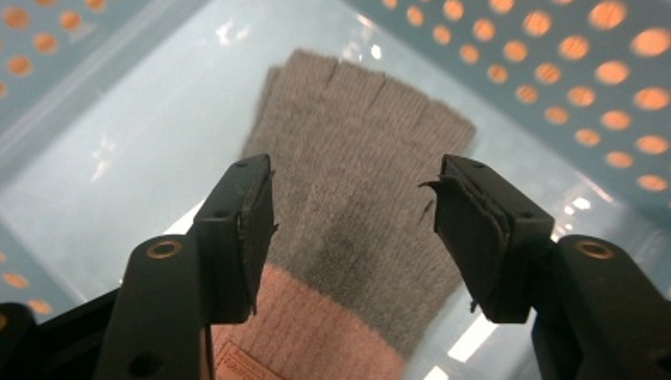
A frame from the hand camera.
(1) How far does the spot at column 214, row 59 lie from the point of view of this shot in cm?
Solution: 19.3
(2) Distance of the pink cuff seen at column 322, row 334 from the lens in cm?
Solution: 15.9
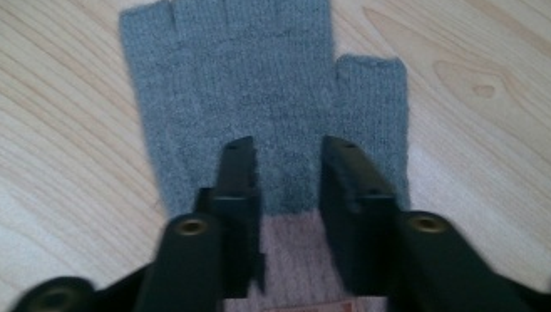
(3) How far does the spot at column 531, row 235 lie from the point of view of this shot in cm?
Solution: 14.9
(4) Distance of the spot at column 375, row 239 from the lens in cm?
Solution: 7.4
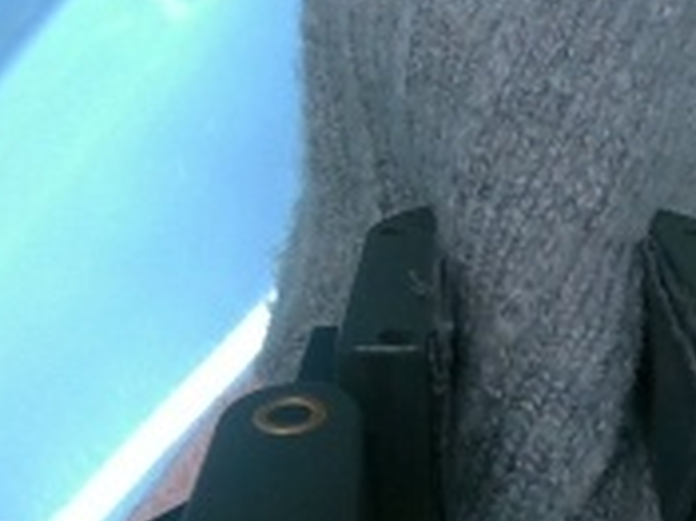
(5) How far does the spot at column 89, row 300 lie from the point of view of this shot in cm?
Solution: 19.3
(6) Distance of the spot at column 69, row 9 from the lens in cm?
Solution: 21.3
